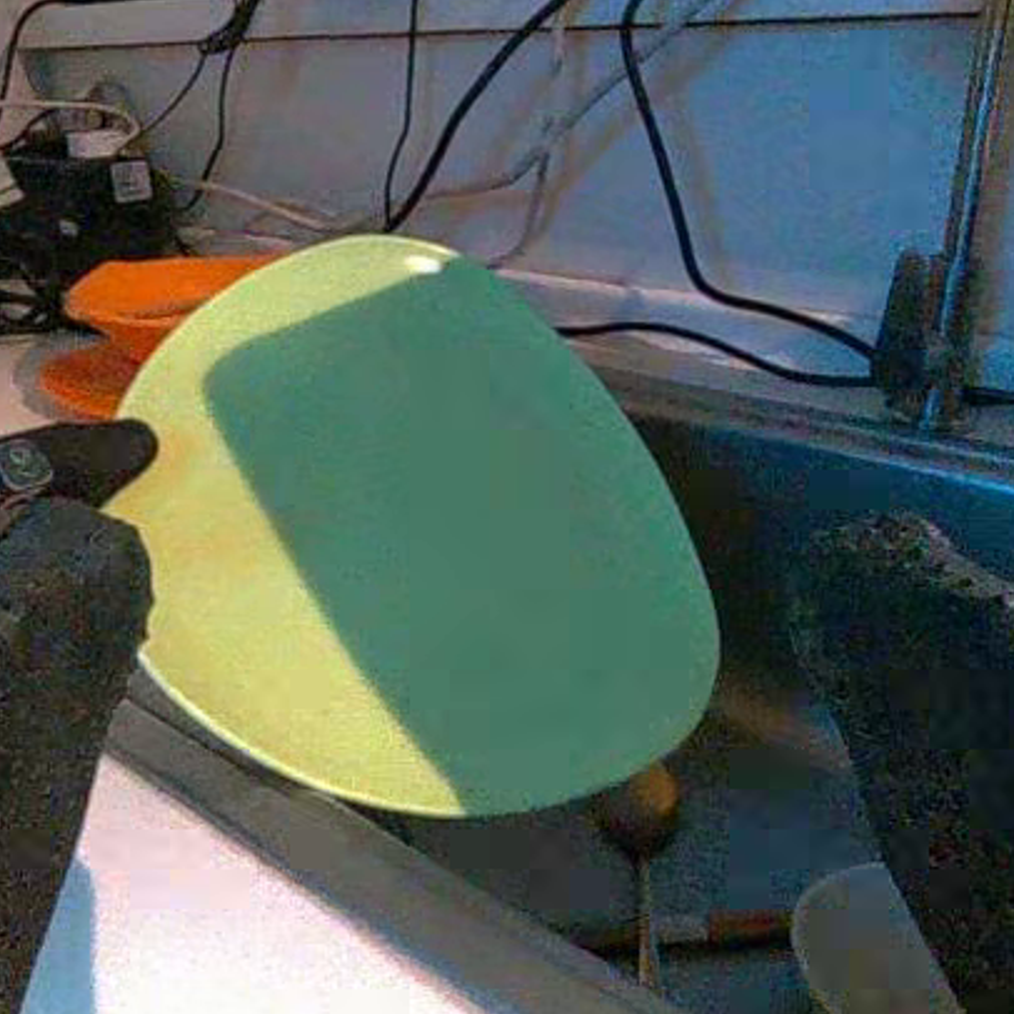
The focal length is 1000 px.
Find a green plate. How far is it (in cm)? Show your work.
Position in the image: (435, 595)
Edge pixels: (220, 295), (557, 800)
Size in the image = √((557 − 220)² + (800 − 295)²) = 607 px
True size ≈ 21.7 cm
Depth = focal length × true size / size in the image = 1000 × 21.7 / 607 = 35.7 cm
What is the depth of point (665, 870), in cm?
47.5
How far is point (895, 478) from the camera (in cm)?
47.8
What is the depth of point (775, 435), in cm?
51.5
